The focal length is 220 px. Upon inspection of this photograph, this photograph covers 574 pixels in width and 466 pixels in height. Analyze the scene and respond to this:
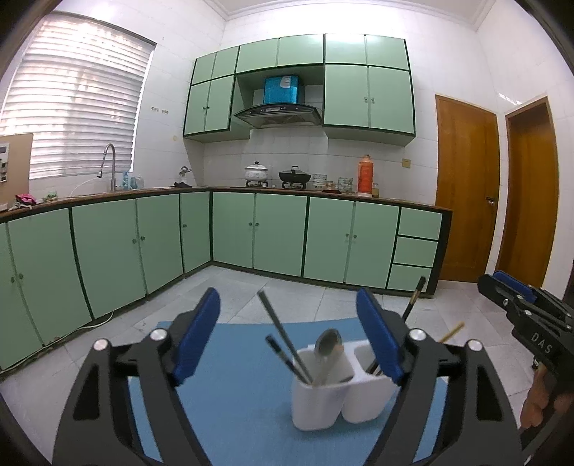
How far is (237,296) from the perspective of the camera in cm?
161.0

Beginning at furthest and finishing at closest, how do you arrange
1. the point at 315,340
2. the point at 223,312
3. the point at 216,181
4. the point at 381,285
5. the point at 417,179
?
the point at 216,181 → the point at 417,179 → the point at 381,285 → the point at 223,312 → the point at 315,340

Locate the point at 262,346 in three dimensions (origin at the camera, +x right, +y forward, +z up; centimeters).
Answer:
(-5.5, 42.0, -23.3)

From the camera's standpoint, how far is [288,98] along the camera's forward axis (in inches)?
72.75

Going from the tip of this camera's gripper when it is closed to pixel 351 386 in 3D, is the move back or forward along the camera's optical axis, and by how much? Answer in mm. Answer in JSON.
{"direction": "forward", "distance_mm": 77}

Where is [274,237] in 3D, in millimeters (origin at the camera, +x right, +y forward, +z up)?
(-122, 1906, -18)

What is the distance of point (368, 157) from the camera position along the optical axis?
64.46 inches

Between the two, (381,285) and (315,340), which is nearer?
(315,340)

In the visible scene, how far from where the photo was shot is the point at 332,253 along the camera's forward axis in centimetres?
178.0

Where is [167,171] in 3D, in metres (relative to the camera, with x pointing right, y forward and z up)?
(-1.266, 1.995, 0.676)

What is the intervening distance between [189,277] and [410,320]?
1.856 meters

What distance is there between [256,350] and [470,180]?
8.361 ft

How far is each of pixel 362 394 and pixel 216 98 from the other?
2.491 metres

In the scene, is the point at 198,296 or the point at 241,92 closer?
the point at 198,296

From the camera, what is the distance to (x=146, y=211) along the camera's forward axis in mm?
1268

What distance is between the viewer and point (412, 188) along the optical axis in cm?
195.1

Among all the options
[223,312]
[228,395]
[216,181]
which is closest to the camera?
[228,395]

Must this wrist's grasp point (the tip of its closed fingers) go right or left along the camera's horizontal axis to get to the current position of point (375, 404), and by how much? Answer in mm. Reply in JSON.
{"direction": "right", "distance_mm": 122}

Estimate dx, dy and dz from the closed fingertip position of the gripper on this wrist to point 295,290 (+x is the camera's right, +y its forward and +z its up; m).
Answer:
(0.055, 1.646, -0.414)

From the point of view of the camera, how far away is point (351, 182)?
172.7 centimetres

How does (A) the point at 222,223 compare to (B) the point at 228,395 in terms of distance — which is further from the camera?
(A) the point at 222,223

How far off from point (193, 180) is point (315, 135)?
1.494 meters

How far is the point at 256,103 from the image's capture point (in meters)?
2.241

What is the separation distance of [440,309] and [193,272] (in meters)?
2.197

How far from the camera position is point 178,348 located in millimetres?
71

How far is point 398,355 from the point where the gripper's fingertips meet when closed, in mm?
76

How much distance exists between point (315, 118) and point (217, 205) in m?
1.246
